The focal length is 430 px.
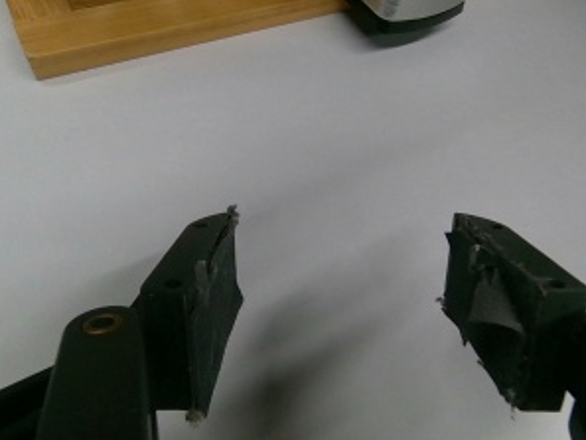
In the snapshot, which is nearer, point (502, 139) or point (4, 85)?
point (4, 85)

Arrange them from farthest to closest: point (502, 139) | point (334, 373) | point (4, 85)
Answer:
point (502, 139) > point (4, 85) > point (334, 373)

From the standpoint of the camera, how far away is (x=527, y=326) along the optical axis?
0.071m

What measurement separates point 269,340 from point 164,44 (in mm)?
122

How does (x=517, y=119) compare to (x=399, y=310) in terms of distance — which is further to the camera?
(x=517, y=119)

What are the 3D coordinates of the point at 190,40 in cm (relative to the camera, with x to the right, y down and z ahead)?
(-4.1, -7.3, 17.5)

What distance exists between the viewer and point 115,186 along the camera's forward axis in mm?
142

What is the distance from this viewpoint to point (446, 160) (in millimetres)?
168

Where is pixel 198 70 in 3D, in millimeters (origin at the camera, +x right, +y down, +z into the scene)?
(-37, -59, 171)

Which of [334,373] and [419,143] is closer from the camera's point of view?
[334,373]

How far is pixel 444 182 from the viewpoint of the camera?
16.2cm

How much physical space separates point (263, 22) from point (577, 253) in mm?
156

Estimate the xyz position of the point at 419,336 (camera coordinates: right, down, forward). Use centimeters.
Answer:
(3.9, 3.6, 13.2)

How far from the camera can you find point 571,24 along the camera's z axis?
0.739 ft

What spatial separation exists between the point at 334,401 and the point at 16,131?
5.32 inches

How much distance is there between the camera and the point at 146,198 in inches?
5.58

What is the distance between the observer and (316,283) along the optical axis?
13.6 cm

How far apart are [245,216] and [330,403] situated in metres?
0.064

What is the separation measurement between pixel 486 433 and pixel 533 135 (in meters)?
0.125

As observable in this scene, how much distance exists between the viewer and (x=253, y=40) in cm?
18.4

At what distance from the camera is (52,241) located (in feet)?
0.428

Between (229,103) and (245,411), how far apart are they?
0.359ft

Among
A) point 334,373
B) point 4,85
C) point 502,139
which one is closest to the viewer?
point 334,373
